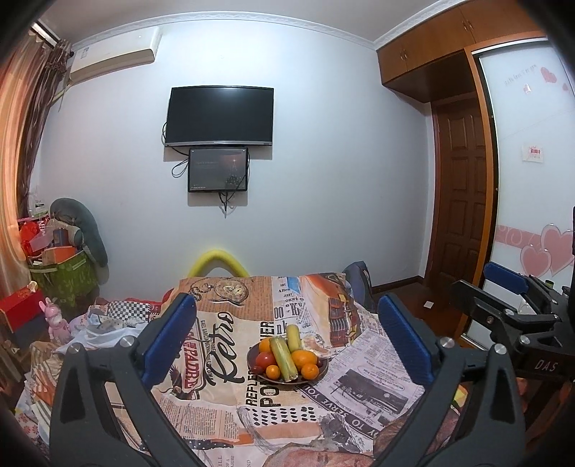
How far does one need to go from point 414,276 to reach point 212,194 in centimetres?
222.4

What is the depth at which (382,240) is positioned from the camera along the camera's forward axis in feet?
6.32

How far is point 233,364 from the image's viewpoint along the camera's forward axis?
452 mm

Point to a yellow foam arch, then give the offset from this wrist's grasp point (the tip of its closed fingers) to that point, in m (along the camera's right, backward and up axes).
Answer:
(221, 256), offset (-0.465, -1.348, -0.138)

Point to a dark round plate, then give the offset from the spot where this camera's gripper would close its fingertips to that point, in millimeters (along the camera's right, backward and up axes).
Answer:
(322,372), offset (78, -288, -280)

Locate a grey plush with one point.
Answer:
[90, 226]

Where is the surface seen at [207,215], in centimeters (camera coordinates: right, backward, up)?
(-54.9, -143.8, 11.1)

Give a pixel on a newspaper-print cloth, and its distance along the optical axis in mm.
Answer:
(230, 363), 454 mm

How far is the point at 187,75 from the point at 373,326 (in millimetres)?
1842

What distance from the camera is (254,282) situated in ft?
2.83

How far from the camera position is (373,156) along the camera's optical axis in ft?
5.71

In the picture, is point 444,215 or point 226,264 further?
point 444,215

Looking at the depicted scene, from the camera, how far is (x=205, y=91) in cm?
120.4

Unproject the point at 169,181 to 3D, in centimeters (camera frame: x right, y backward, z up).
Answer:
(-80.2, -131.7, 33.6)

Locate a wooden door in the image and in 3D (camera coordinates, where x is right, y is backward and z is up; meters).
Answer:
[464, 201], at (1.669, -1.598, 0.285)

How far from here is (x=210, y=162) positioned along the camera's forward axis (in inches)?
51.41

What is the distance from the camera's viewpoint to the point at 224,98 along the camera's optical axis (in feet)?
4.12

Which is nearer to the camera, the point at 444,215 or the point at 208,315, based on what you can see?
the point at 208,315

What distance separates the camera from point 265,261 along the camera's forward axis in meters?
1.62

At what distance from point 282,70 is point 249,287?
1.57 m

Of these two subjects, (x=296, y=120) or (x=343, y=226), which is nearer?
(x=296, y=120)

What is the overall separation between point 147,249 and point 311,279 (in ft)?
3.89

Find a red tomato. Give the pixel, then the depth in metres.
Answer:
[266,359], 0.424 metres
